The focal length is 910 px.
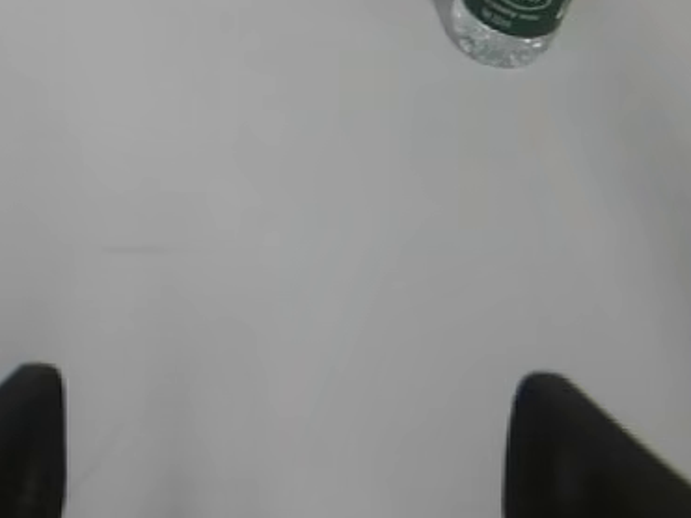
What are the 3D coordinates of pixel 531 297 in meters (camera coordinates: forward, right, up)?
(0.422, 0.083, -0.016)

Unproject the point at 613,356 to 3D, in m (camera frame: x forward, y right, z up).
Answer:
(0.412, 0.115, -0.041)

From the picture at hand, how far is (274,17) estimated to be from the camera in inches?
19.65

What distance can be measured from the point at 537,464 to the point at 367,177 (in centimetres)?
33.9

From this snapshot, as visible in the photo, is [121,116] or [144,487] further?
[121,116]

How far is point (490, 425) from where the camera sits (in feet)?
1.25

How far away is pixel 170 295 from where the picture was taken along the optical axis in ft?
1.27

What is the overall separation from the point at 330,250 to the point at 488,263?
73mm

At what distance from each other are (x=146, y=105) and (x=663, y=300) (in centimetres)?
26.1

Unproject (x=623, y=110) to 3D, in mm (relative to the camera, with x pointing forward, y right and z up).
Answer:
(504, 150, 81)

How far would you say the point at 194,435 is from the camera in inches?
14.03

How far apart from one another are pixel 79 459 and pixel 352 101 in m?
0.23

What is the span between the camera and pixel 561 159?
47.5 centimetres

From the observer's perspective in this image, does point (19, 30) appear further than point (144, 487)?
Yes

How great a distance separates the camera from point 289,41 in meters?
0.49

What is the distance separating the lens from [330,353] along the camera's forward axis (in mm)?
387

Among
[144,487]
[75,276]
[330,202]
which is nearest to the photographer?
[144,487]

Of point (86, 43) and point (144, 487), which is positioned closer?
point (144, 487)

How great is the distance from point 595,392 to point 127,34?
288 mm

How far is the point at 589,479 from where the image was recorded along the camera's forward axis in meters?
0.10

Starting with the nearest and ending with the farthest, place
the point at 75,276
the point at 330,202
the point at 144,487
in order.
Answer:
1. the point at 144,487
2. the point at 75,276
3. the point at 330,202

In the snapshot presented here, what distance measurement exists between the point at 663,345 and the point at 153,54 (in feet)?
0.93

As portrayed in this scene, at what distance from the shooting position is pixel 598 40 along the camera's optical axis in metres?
0.54
